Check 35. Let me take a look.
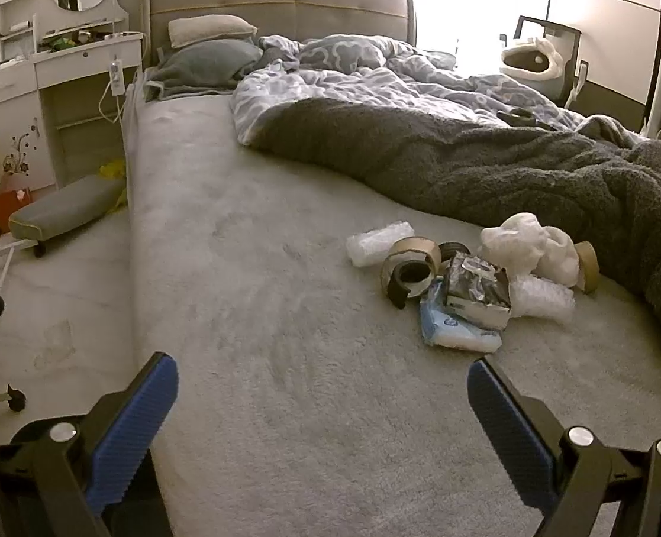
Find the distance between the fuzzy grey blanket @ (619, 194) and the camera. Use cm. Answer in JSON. {"estimate_cm": 30.6}
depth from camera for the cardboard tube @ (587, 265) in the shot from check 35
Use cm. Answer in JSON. {"estimate_cm": 29.9}
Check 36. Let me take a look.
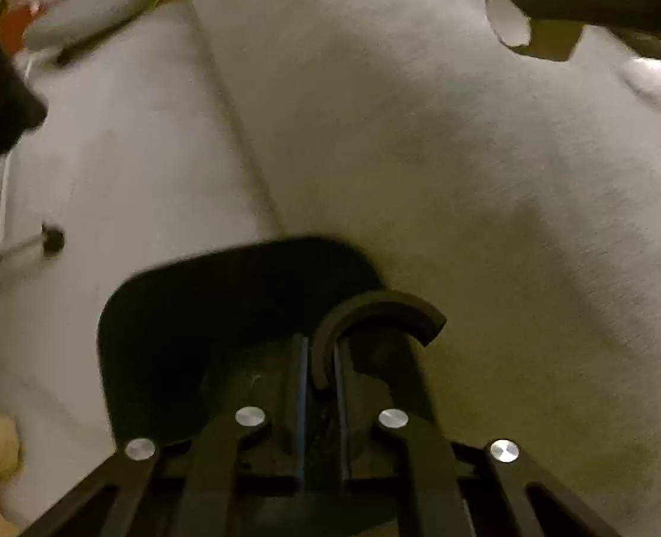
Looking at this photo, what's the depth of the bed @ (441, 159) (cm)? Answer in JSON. {"estimate_cm": 18.1}
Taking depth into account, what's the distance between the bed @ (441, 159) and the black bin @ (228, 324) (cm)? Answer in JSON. {"estimate_cm": 17.6}
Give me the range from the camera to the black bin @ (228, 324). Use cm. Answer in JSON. {"estimate_cm": 24.7}
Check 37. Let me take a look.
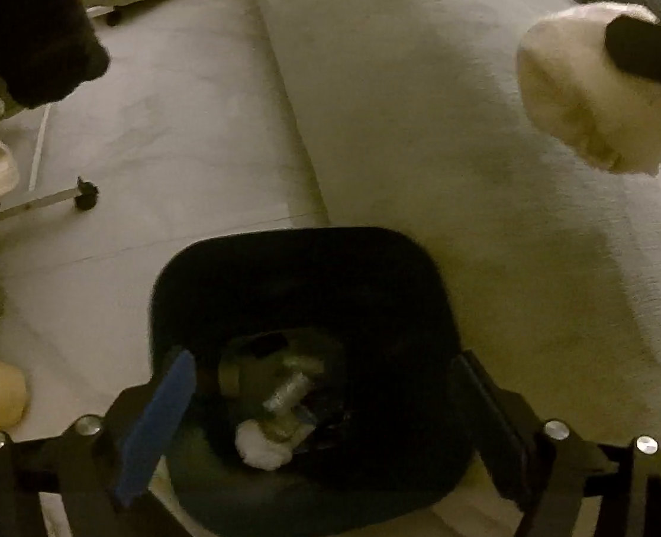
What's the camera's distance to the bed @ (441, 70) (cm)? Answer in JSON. {"estimate_cm": 22.2}
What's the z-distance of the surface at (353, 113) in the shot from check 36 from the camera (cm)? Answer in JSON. {"estimate_cm": 23.2}
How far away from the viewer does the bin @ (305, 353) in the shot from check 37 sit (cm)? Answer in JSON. {"estimate_cm": 48.0}
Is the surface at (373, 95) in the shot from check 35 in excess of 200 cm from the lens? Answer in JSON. {"estimate": false}
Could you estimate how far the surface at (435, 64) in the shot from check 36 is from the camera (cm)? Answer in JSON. {"estimate_cm": 18.2}
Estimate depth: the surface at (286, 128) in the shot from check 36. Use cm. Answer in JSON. {"estimate_cm": 34.8}
